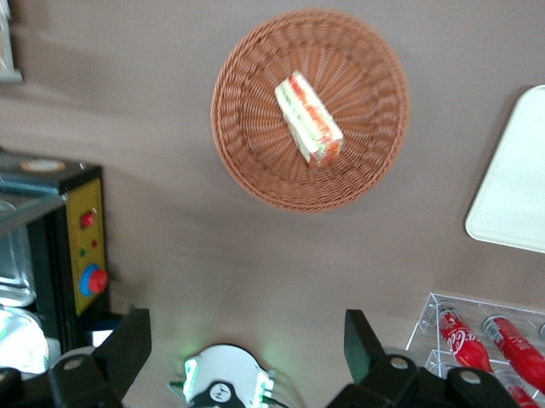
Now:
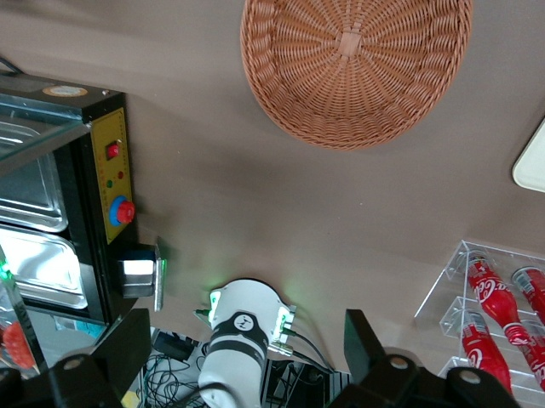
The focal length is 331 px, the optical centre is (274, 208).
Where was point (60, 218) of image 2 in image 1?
[28, 291]
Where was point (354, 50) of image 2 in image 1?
hidden
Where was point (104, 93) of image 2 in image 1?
[81, 165]
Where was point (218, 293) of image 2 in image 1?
[193, 362]
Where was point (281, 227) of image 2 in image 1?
[256, 288]
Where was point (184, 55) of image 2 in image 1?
[159, 131]
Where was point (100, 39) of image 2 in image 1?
[80, 118]
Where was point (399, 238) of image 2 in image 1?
[371, 294]
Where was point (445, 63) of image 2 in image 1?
[392, 134]
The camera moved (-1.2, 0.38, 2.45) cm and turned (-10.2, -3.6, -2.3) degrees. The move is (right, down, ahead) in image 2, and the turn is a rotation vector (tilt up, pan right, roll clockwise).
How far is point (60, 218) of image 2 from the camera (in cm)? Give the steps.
Same point in image 1: (28, 291)
Lens distortion: small
Corrected for the turn = (28, 291) rotated by (10.2, 3.6, 2.3) degrees = (63, 219)
Disparity in x = 63 - 60 = 3 px, too small to triangulate
Estimated depth: about 58.3 cm
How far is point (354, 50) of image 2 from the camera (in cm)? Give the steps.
Same point in image 1: hidden, so can't triangulate
Estimated depth: about 47.8 cm
